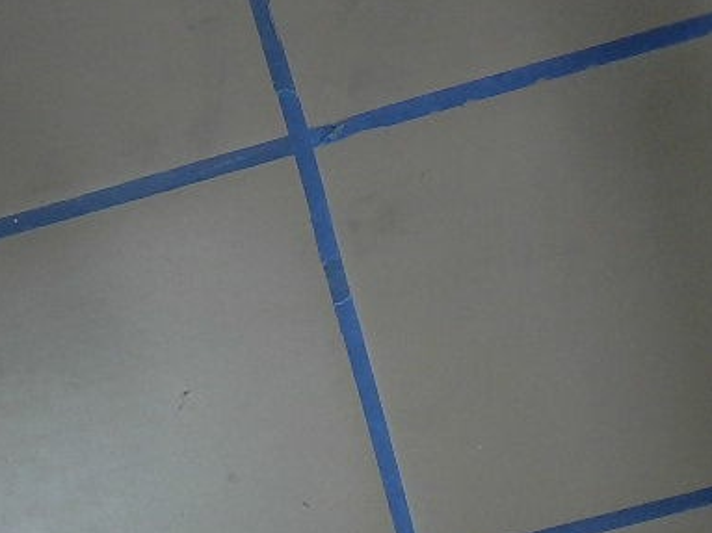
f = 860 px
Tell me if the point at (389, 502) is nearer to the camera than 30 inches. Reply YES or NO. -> YES.
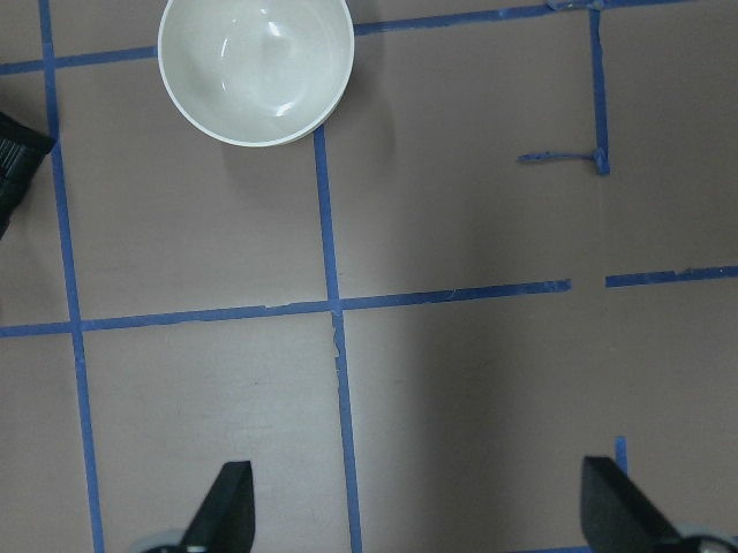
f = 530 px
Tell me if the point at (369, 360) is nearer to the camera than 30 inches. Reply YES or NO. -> YES.
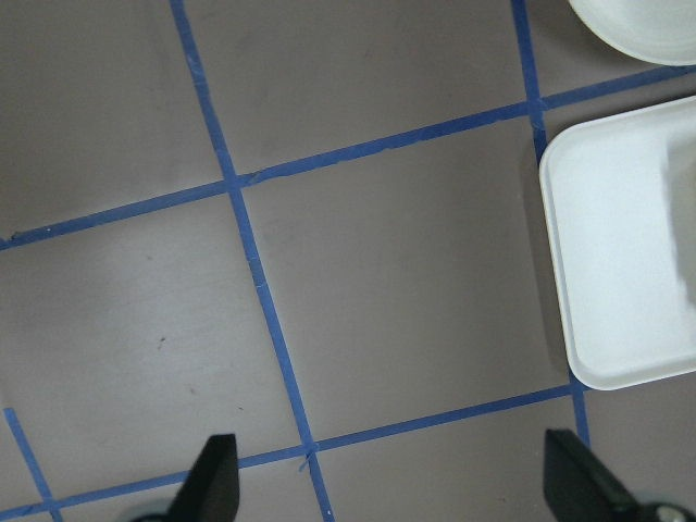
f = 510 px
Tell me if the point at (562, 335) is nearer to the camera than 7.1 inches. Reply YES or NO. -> NO.
